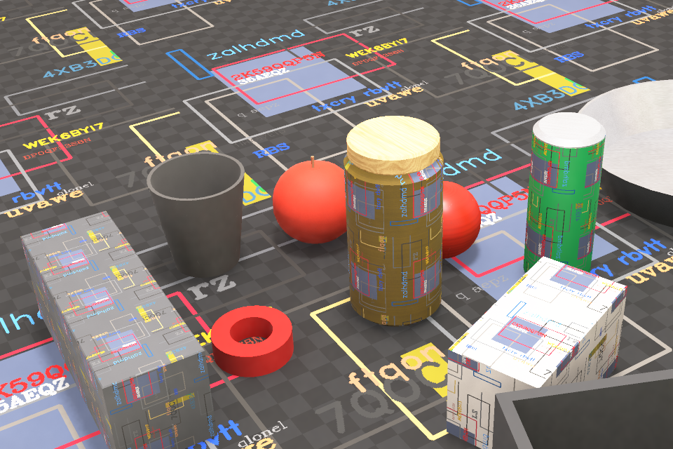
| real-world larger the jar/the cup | The jar |
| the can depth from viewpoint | 738 mm |
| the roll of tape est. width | 58 mm |
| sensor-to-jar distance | 702 mm |
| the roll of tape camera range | 712 mm |
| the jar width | 70 mm |
